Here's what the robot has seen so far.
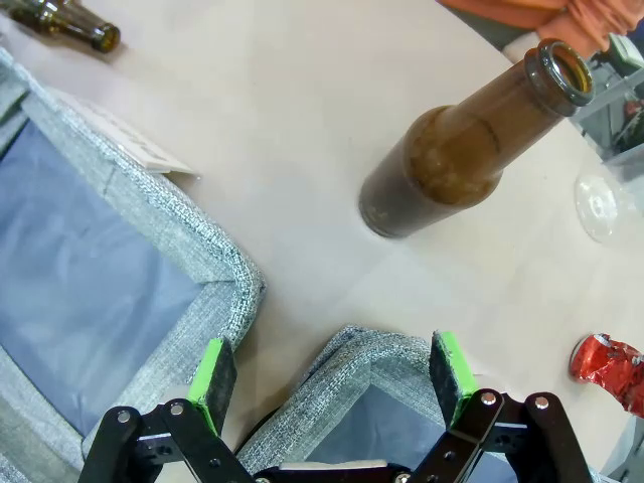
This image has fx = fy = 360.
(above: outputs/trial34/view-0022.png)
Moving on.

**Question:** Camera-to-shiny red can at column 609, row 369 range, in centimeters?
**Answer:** 24.2 cm

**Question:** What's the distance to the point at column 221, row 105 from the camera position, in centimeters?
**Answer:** 26.5 cm

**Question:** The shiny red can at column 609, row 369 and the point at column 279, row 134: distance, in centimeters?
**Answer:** 35.1 cm

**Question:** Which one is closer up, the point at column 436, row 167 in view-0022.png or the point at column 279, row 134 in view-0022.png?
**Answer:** the point at column 436, row 167 in view-0022.png

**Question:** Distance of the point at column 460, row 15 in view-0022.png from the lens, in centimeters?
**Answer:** 34.2 cm

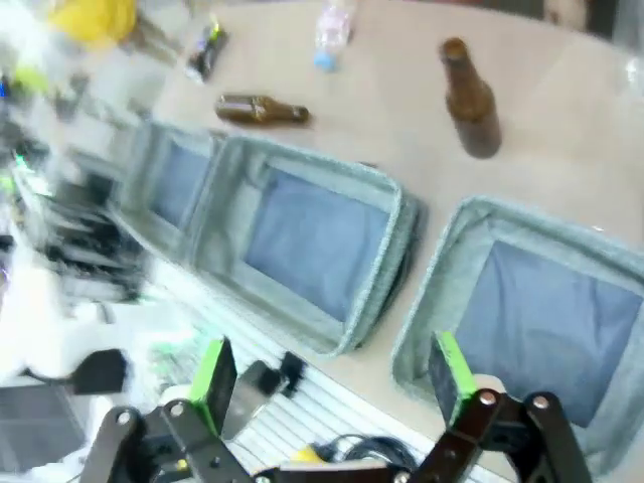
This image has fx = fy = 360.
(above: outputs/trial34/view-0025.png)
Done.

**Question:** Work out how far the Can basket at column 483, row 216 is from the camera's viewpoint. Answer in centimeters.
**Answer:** 37.7 cm

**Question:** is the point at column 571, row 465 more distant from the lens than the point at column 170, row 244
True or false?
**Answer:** false

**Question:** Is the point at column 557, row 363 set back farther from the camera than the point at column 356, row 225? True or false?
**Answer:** false

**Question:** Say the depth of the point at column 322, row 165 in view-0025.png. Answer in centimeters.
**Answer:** 47.7 cm

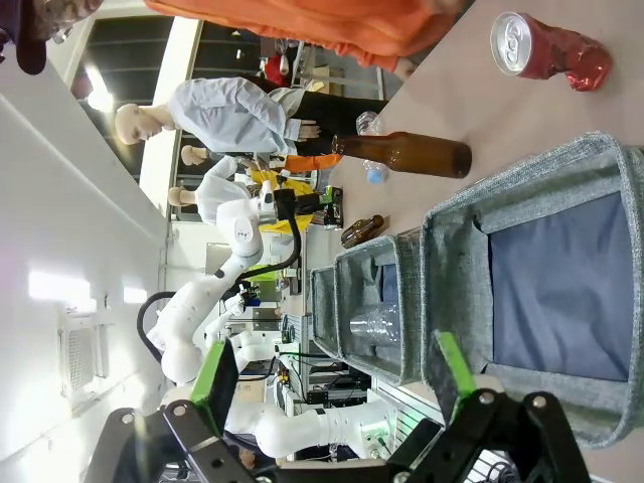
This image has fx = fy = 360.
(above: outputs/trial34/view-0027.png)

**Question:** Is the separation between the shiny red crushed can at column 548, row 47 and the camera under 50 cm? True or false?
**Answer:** true

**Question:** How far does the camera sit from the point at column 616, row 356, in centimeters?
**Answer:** 22.6 cm

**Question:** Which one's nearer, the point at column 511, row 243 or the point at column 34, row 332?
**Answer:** the point at column 511, row 243

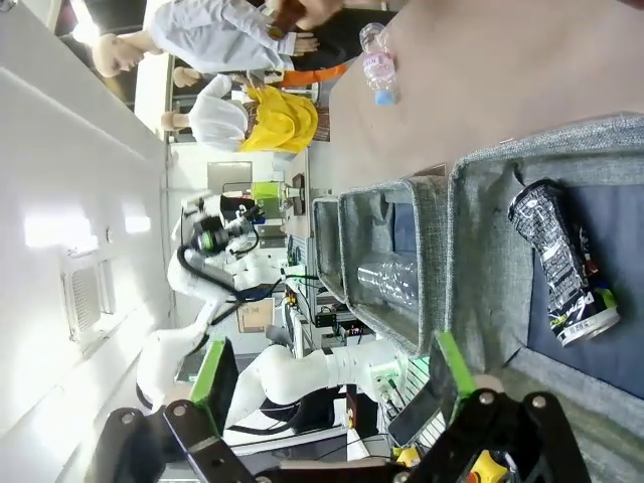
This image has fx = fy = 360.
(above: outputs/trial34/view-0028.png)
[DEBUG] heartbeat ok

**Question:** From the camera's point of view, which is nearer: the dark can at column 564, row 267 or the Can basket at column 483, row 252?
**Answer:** the dark can

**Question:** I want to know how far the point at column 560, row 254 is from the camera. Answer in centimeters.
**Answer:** 23.3 cm

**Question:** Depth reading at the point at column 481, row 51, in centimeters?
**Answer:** 36.2 cm

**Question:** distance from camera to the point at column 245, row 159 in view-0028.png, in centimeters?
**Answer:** 519.7 cm

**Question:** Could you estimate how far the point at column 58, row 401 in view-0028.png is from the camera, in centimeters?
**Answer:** 180.5 cm

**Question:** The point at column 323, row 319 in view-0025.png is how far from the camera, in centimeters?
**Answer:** 48.3 cm

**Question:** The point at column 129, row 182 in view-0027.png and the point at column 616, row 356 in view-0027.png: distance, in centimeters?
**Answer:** 444.7 cm

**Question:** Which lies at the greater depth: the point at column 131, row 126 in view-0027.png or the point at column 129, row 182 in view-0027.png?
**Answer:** the point at column 129, row 182 in view-0027.png

